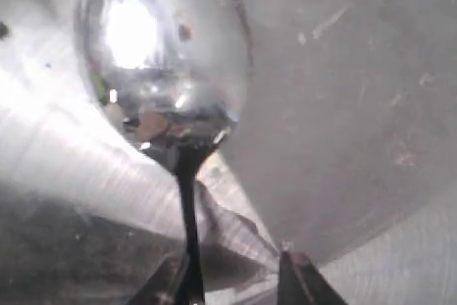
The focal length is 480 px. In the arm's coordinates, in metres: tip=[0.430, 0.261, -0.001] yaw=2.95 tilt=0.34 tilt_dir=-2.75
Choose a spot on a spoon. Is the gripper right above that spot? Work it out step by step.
Spoon: pixel (154, 78)
Spot straight below the gripper: (226, 271)
Offset right in the image ≈ -0.020 m
Offset up in the image ≈ 0.051 m
Image right, in the arm's axes = (cos(yaw), sin(yaw)) = (cos(2.95), sin(2.95)) = (-0.982, 0.190)
Image up, in the arm's axes = (-sin(yaw), cos(yaw)) = (-0.190, -0.982)
Move = offset right × image right + offset up × image up = -0.020 × (-0.982, 0.190) + 0.051 × (-0.190, -0.982) = (0.010, -0.054) m
Goal = tip + move = (0.430, 0.261) + (0.010, -0.054) = (0.440, 0.207) m
Distance to move = √(0.010² + (-0.054)²) = 0.055 m
Lined up (within 0.02 m)? 0.055 ≥ 0.02, so no
